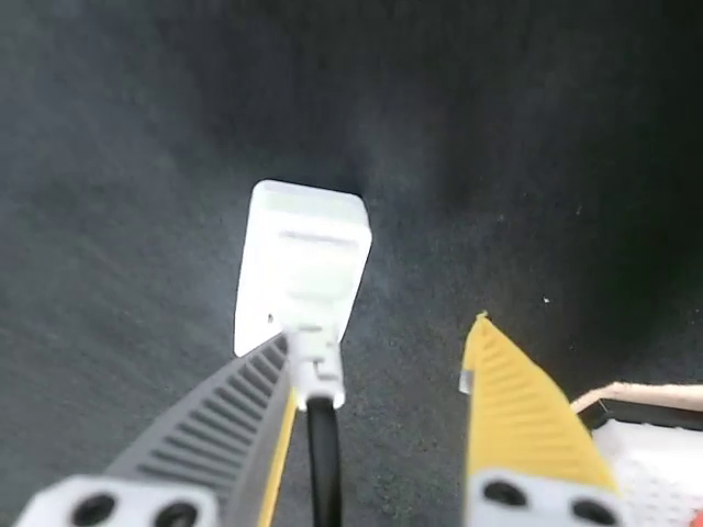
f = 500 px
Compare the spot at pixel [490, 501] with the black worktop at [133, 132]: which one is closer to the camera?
the spot at pixel [490, 501]
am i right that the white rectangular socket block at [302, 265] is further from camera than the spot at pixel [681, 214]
no
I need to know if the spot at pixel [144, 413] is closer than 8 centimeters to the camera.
no
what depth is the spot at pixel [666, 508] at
approximately 20.4 centimeters
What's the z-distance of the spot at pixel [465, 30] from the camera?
approximately 11.8 centimeters
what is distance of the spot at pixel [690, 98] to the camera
approximately 13.1 centimeters
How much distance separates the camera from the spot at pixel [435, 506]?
approximately 21.4 centimeters
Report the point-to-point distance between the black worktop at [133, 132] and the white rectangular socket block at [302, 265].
approximately 5.4 centimeters
